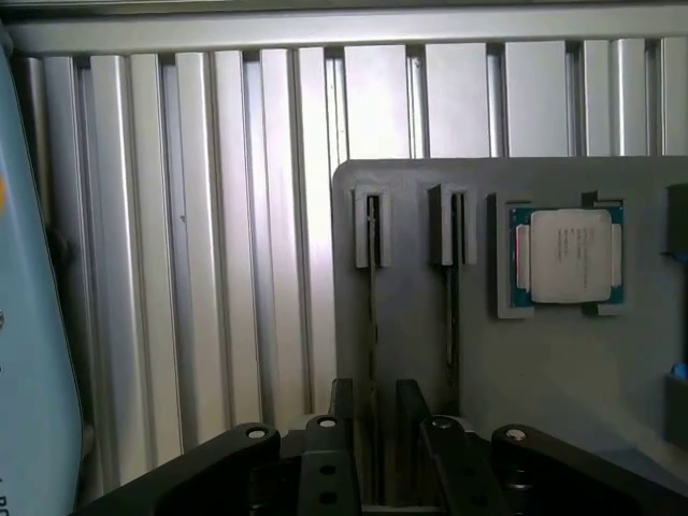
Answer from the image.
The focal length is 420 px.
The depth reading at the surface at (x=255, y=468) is 0.094 m.
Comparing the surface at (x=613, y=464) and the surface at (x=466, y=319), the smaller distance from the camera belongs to the surface at (x=613, y=464).
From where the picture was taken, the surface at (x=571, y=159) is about 0.202 m away.
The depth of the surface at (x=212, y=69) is 0.201 m.
